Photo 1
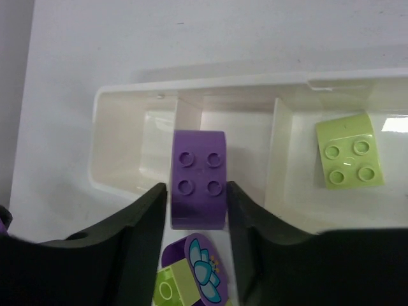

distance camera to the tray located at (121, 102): 259 mm
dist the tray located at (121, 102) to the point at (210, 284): 193 mm
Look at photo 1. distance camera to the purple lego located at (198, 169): 143 mm
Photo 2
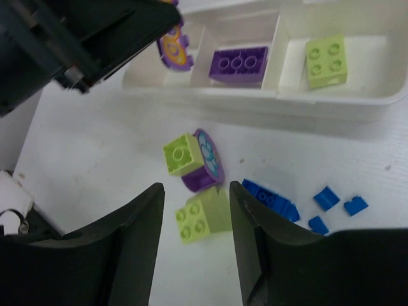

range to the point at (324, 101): 182 mm
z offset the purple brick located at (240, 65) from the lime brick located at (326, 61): 42 mm
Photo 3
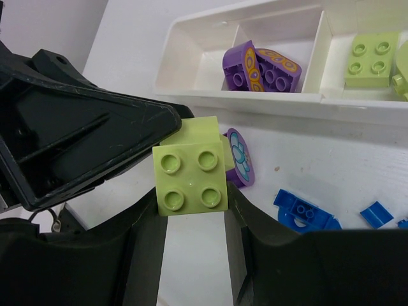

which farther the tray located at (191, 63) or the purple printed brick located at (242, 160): the tray
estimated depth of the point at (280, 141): 257 mm
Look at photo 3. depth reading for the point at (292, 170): 244 mm
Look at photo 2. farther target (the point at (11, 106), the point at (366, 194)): the point at (366, 194)
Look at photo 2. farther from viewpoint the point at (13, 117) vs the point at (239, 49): the point at (13, 117)
